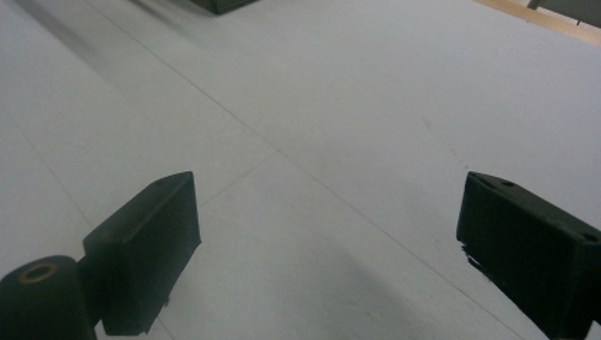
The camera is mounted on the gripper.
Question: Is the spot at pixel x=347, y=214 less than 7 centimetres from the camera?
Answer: No

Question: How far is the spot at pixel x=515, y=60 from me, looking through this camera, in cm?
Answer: 25.7 centimetres

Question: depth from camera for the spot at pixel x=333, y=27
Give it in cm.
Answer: 26.8 centimetres

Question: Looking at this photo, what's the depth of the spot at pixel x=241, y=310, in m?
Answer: 0.123 metres

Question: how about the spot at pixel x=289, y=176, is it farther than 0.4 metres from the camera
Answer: No

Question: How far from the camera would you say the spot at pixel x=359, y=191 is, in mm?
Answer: 163 millimetres

